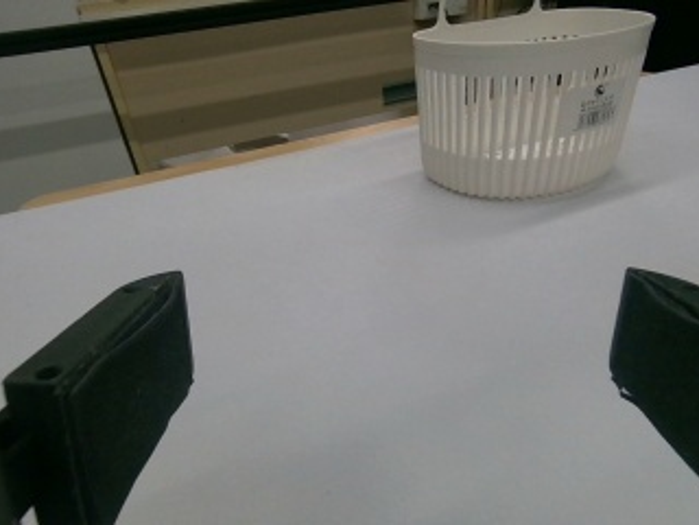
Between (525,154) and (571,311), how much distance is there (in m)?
0.120

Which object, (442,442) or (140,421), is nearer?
(140,421)

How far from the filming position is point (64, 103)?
3.957 feet

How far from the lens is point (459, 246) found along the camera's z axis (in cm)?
28.0

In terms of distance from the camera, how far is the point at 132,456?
7.1 centimetres

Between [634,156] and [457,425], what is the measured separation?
0.307 m

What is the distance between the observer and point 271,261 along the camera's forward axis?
28.3cm

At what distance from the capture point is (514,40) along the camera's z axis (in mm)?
365

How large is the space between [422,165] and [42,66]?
120.5cm

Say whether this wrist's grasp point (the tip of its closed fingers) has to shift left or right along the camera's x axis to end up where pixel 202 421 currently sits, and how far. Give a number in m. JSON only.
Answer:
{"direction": "left", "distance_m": 0.068}

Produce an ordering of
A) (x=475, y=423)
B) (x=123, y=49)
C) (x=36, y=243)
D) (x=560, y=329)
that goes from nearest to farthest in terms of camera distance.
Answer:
(x=475, y=423)
(x=560, y=329)
(x=36, y=243)
(x=123, y=49)

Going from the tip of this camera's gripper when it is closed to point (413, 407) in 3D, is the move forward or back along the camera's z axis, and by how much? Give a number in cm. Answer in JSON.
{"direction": "forward", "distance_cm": 6.9}

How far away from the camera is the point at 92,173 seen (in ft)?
4.298

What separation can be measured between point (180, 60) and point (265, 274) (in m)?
1.227

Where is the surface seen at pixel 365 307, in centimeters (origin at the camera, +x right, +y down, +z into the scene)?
(0.8, 2.2, 23.7)

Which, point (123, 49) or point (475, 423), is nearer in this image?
point (475, 423)

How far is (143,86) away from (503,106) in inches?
49.52

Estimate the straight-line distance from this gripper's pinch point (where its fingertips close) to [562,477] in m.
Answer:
0.094

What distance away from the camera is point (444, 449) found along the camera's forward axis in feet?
0.540

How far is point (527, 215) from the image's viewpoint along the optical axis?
30.3 centimetres

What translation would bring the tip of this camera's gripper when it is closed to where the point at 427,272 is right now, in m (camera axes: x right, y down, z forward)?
(0.032, -0.001, 0.146)

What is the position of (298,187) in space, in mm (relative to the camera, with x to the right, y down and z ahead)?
(-41, -60, 375)

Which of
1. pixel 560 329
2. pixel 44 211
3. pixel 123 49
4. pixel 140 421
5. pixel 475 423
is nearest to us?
pixel 140 421

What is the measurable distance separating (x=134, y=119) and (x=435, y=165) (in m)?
1.228

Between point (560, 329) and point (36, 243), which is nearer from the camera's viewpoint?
point (560, 329)

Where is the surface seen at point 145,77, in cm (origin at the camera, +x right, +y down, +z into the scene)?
(-55.4, -50.1, 127.5)

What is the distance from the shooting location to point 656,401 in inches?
3.24
